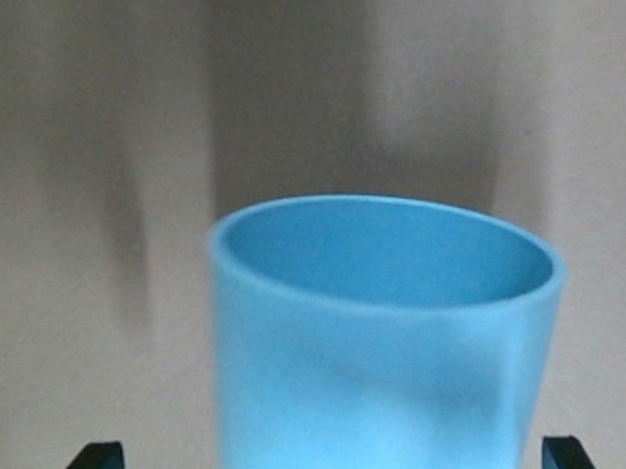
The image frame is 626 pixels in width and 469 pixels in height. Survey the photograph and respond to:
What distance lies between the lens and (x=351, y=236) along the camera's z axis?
185 millimetres

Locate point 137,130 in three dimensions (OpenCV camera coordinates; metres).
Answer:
(-0.046, -0.028, 0.192)

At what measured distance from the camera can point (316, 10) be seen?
183mm

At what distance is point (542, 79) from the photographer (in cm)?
18.3

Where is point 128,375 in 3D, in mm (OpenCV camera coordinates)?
(-50, 39, 203)

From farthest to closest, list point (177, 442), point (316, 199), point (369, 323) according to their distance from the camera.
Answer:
point (177, 442)
point (316, 199)
point (369, 323)

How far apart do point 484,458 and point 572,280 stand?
0.07m

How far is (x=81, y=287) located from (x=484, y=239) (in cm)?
11.0

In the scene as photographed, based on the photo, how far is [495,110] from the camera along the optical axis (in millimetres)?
186

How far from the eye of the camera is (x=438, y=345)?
137mm

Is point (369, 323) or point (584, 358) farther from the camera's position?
point (584, 358)

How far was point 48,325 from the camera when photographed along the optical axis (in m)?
0.20

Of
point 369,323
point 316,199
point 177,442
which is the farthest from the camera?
point 177,442

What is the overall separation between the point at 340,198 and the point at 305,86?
1.24 inches

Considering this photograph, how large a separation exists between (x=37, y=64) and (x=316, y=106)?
0.07m

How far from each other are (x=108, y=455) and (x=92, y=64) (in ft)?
0.33

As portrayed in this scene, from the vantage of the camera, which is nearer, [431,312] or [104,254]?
[431,312]

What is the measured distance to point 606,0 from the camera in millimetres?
178

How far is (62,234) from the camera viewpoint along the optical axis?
0.20 metres

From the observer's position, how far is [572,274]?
19.5cm

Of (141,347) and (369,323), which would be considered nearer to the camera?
(369,323)

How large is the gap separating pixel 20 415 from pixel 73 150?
0.08m

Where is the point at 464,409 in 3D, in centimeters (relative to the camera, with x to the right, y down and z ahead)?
(3.1, 3.6, 14.5)
